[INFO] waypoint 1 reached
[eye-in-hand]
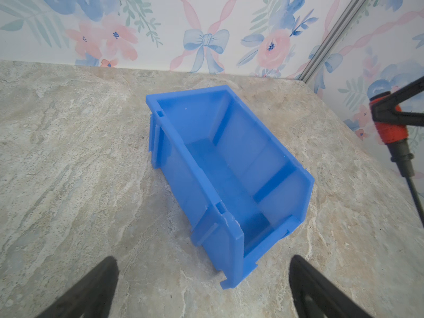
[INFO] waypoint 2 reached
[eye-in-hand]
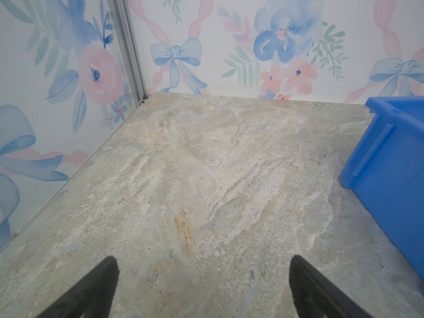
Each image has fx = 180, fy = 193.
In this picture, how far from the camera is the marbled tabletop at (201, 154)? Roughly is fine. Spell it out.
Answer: thirteen inches
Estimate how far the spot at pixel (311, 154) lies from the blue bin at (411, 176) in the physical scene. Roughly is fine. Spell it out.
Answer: six inches
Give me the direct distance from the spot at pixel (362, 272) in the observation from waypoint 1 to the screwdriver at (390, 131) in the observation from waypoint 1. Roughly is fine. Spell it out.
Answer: eleven inches
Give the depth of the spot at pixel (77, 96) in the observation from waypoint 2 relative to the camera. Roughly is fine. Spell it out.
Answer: fourteen inches
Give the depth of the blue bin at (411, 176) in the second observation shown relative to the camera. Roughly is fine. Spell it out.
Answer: eight inches
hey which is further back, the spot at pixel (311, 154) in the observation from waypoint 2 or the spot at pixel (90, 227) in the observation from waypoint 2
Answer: the spot at pixel (311, 154) in the observation from waypoint 2
